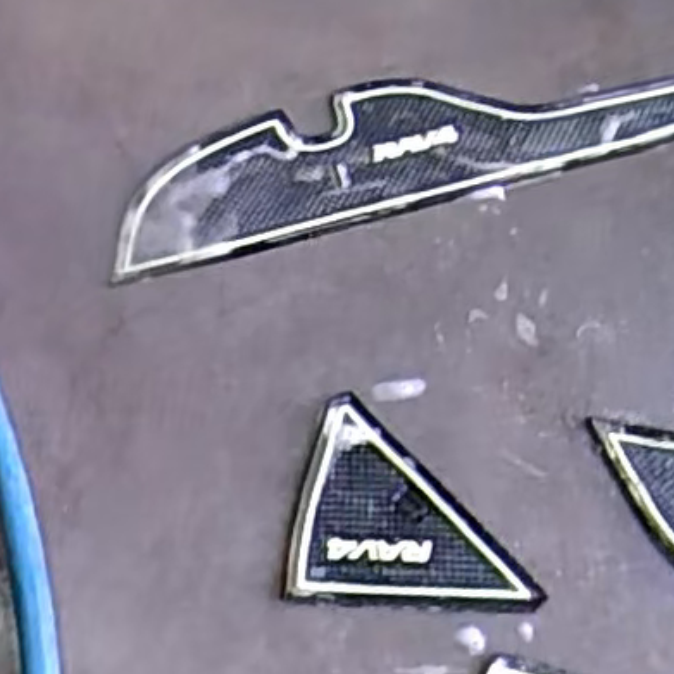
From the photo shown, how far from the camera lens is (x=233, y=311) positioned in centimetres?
47.9

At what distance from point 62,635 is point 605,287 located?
265 mm

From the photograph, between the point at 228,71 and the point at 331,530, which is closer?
the point at 331,530

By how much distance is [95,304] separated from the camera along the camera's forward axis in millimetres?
481

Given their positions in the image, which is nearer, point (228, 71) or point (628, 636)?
point (628, 636)

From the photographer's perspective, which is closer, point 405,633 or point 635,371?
point 405,633

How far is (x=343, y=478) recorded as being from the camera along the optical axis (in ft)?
1.46

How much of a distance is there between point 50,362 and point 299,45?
0.20 meters

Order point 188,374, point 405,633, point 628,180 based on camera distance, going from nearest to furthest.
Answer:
point 405,633, point 188,374, point 628,180

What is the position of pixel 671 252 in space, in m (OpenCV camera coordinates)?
(0.150, -0.038, 0.495)

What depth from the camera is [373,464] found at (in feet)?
1.47

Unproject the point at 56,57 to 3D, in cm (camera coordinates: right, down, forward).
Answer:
(-13.8, -13.7, 53.5)

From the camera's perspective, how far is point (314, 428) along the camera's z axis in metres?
0.46

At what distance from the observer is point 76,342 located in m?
0.47

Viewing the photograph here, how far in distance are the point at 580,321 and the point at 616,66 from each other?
0.475 feet

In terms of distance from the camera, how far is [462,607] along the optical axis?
1.390ft

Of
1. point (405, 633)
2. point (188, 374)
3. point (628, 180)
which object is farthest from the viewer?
point (628, 180)

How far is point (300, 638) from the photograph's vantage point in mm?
418

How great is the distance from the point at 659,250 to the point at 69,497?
0.905ft

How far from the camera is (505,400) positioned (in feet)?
1.52

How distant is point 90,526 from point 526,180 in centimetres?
24.8

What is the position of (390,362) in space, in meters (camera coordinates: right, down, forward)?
(0.023, 0.011, 0.468)

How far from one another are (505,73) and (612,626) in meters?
0.26
